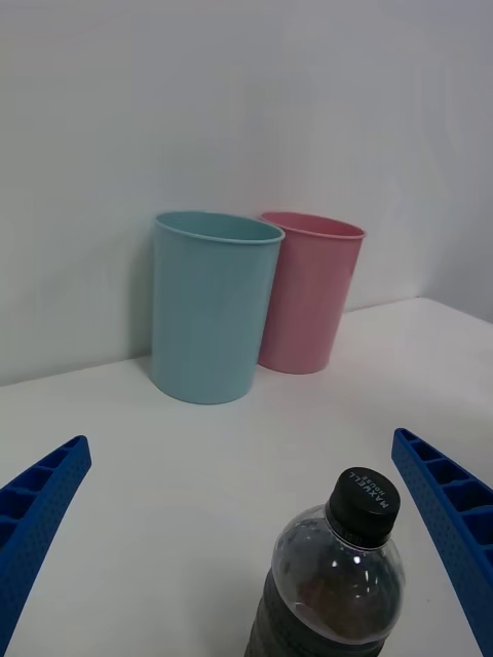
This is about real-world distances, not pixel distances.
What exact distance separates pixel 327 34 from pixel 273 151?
17.7cm

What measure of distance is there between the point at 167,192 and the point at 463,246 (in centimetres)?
88.5

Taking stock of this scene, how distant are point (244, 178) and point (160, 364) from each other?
0.995 feet

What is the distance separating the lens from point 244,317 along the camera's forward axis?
0.498 metres

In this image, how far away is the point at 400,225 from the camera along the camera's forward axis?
34.67 inches

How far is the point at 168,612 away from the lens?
0.979 ft

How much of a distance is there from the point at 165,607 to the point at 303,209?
0.598m

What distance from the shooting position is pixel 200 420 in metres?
0.506

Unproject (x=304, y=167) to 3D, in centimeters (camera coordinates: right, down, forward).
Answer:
(9.7, -26.7, 66.0)

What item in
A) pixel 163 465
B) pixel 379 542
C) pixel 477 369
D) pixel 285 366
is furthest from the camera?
pixel 477 369

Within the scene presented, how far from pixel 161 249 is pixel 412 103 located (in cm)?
58.4

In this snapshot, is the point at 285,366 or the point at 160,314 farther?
the point at 285,366

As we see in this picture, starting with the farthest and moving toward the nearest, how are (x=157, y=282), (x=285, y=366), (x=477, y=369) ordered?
(x=477, y=369), (x=285, y=366), (x=157, y=282)

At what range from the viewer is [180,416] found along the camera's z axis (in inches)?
20.04

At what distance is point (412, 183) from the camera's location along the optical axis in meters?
0.842

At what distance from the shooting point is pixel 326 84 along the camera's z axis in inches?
24.22

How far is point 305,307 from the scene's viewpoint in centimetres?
58.6

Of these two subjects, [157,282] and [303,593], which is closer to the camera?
[303,593]

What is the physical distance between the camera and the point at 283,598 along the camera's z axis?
20.0cm

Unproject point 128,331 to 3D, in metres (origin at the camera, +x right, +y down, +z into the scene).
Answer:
(-0.172, 0.001, 0.599)

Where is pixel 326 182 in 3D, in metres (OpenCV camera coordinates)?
(0.141, -0.259, 0.702)

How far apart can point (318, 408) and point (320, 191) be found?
379mm

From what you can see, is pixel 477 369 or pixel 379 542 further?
pixel 477 369
